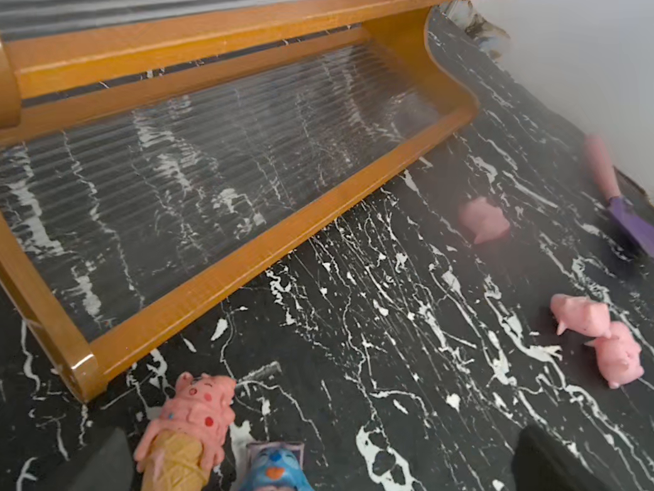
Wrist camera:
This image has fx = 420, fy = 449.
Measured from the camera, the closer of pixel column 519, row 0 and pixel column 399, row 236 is pixel column 399, row 236.
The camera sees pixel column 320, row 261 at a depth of 330 millimetres.
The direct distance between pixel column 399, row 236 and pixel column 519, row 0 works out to 573 millimetres.
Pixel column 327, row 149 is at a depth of 406 millimetres.
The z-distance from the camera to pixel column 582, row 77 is 661 millimetres.
